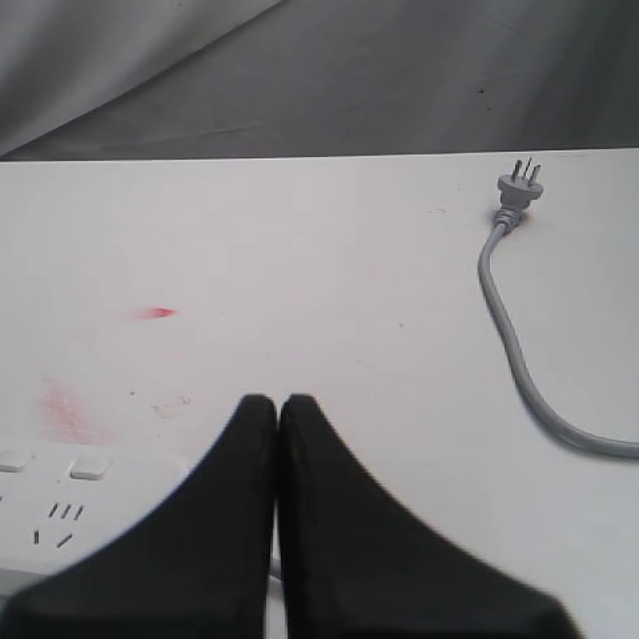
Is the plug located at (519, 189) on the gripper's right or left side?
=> Right
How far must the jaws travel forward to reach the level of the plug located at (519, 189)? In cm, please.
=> 40.0 centimetres
